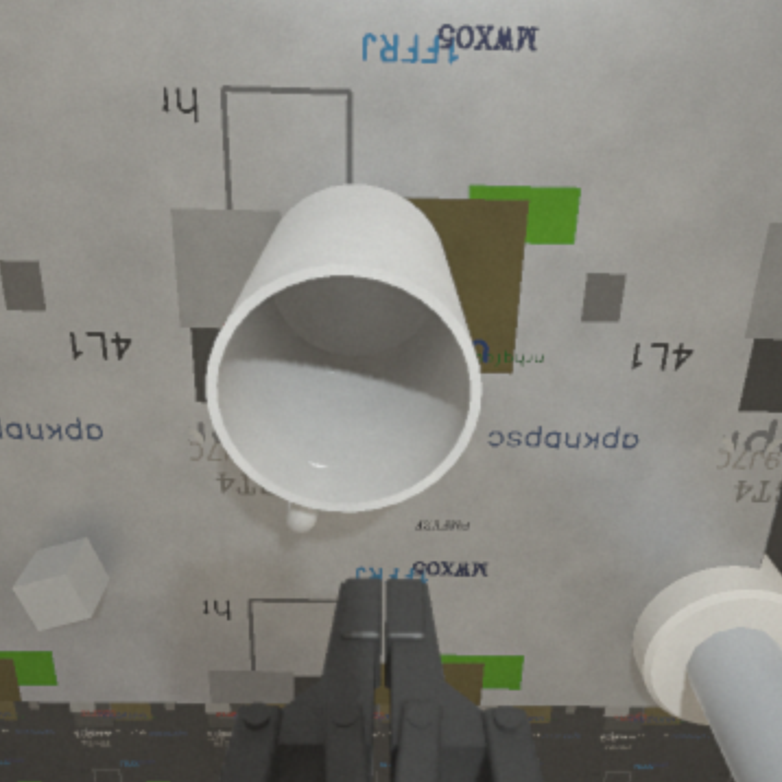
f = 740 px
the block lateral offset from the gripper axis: Left: 0.150 m.
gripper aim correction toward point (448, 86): Right: 0.024 m; up: 0.102 m.
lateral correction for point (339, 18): Left.
